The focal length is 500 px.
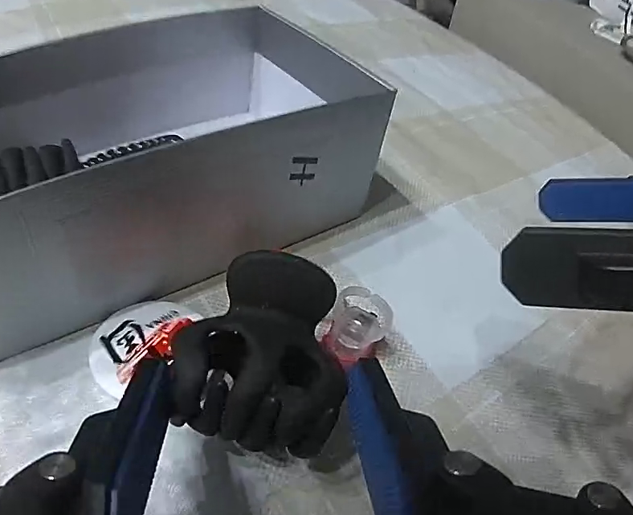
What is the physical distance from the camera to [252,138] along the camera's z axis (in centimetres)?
14.7

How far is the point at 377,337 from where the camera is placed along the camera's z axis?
0.165 m

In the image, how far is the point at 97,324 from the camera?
15.7 centimetres

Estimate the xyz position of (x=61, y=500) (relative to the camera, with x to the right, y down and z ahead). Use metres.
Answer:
(-0.039, 0.039, 0.064)

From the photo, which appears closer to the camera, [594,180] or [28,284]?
[28,284]

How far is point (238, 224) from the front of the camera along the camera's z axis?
16.9 centimetres

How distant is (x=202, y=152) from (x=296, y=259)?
4.1cm

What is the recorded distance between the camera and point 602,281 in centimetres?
9.5

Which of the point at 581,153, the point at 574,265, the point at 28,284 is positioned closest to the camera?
the point at 574,265

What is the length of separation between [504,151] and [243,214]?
0.195 metres

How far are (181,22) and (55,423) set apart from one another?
0.174 m

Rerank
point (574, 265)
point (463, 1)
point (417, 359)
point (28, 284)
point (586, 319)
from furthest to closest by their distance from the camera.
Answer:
point (463, 1)
point (586, 319)
point (417, 359)
point (28, 284)
point (574, 265)

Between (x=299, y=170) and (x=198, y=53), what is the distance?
0.095m

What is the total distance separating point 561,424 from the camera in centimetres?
16.3

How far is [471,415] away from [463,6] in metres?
0.423

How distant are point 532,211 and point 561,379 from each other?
0.106 metres

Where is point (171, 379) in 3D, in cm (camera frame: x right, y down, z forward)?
(-3.3, 2.9, 11.0)

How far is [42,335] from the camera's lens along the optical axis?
14.3cm

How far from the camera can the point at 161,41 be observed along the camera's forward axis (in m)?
0.201

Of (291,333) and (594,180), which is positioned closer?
(291,333)

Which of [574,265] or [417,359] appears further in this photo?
[417,359]

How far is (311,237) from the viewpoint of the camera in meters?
0.206

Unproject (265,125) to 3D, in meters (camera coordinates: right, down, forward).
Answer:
(-0.015, -0.040, 0.146)
